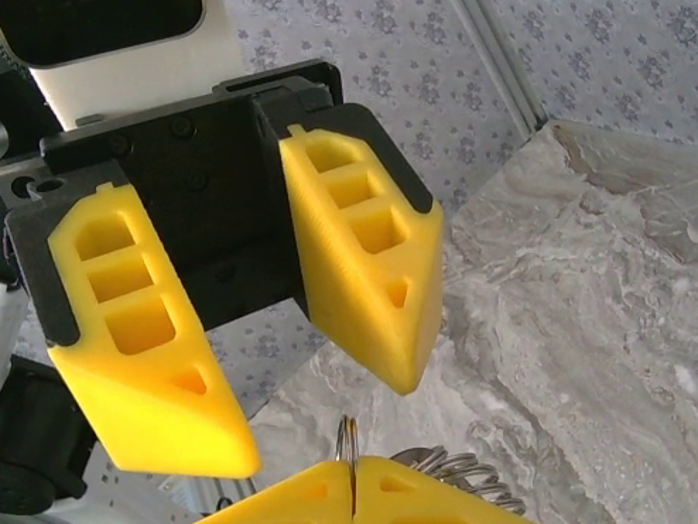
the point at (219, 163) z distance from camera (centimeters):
14.9
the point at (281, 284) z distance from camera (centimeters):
17.6
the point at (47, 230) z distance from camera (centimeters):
11.2
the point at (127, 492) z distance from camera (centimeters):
46.8
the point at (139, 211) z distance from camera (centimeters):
11.7
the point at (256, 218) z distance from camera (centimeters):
16.3
